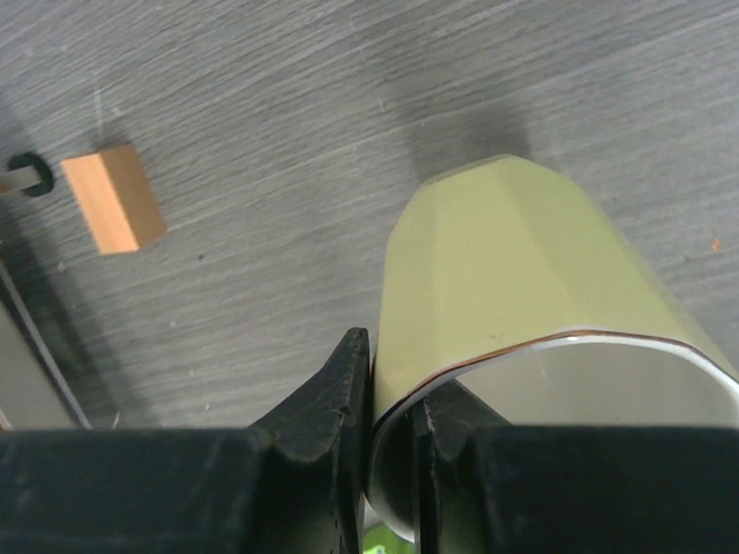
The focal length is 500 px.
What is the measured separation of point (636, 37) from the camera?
188mm

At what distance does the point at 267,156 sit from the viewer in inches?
9.77

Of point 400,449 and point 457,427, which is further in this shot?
point 400,449

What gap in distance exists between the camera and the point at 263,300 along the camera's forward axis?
0.286m

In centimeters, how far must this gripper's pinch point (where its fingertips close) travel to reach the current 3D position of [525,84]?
12.9

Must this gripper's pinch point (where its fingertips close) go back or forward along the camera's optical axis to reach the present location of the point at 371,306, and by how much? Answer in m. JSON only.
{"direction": "forward", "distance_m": 0.122}

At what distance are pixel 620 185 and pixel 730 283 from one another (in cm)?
7.1

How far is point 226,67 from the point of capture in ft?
0.769

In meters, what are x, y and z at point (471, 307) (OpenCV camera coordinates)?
(0.022, 0.006, 0.104)

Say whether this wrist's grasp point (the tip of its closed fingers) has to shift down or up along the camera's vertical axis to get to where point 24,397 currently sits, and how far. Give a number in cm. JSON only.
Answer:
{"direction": "down", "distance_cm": 4.5}

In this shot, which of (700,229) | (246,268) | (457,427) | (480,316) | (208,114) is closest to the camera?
(457,427)

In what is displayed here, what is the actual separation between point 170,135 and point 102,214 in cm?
5.2

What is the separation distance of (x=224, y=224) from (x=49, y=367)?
140mm

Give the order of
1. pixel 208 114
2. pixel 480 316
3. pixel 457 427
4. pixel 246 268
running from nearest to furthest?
pixel 457 427
pixel 480 316
pixel 208 114
pixel 246 268

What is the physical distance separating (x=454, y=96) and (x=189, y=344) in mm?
215

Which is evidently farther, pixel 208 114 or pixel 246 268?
pixel 246 268

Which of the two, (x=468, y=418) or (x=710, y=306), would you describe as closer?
(x=468, y=418)

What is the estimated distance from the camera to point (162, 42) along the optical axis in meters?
0.237

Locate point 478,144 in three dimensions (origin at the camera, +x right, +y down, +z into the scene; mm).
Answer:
(49, -59, 221)

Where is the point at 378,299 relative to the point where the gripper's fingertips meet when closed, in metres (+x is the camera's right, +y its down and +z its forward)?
(-0.001, -0.008, 0.119)

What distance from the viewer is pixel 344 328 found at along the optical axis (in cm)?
28.1

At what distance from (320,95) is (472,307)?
16.0 centimetres

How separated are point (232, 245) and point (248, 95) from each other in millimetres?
80

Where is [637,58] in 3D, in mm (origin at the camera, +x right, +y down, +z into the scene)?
(106, -87, 191)

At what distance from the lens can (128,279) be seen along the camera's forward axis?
30.5cm

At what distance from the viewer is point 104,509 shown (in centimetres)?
3.1

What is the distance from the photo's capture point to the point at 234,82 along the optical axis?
0.776ft
